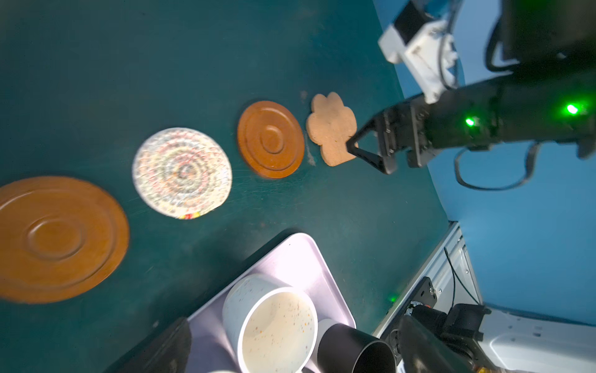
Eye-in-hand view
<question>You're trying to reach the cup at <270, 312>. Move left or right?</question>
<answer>left</answer>
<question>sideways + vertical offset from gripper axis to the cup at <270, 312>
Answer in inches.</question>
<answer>left by 1.2 / down by 6.7</answer>
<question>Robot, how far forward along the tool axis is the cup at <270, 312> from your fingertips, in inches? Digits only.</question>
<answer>5.5</answer>
